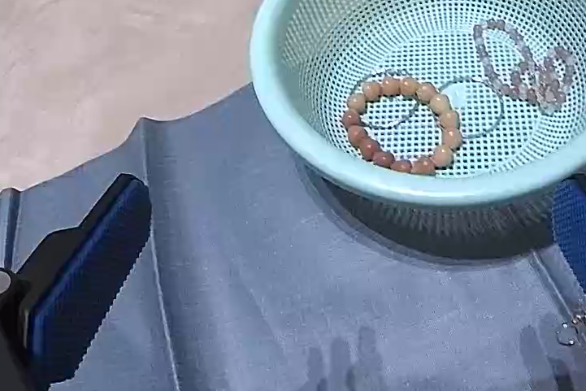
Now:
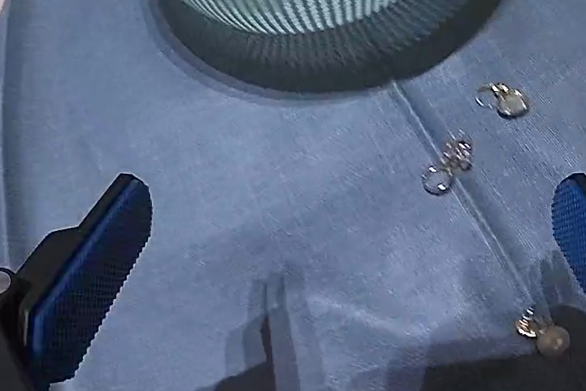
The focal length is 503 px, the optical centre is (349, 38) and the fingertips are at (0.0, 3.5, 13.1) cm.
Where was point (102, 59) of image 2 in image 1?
[258, 210]
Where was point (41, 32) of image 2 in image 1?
[182, 169]
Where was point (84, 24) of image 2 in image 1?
[234, 170]
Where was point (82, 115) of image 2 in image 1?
[241, 261]
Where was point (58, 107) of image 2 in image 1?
[215, 250]
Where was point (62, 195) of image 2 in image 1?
[225, 335]
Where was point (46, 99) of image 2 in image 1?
[201, 240]
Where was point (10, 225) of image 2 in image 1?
[176, 362]
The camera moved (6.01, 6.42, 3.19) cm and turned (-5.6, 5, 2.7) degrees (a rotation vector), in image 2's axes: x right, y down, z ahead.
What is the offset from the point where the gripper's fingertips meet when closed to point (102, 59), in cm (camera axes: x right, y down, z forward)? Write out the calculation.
Same point in image 1: (258, 210)
Lens distortion: too large to triangulate
Estimated depth ≈ 24.9 cm
Right of the camera ≈ -13.4 cm
Down from the camera ≈ 1.2 cm
From the fingertips = (right, down, depth) - fingertips = (-13.4, 1.2, 24.9) - (0.0, 3.5, 13.1) = (-13.4, -2.3, 11.8) cm
Would closing now pinch that exact spot? no
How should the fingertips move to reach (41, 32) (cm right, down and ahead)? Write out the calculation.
Same point in image 1: (182, 169)
Lens distortion: too large to triangulate
Estimated depth ≈ 26.7 cm
Right of the camera ≈ -18.9 cm
Down from the camera ≈ -0.3 cm
From the fingertips = (right, down, depth) - fingertips = (-18.9, -0.3, 26.7) - (0.0, 3.5, 13.1) = (-18.9, -3.8, 13.6) cm
Would closing now pinch that exact spot? no
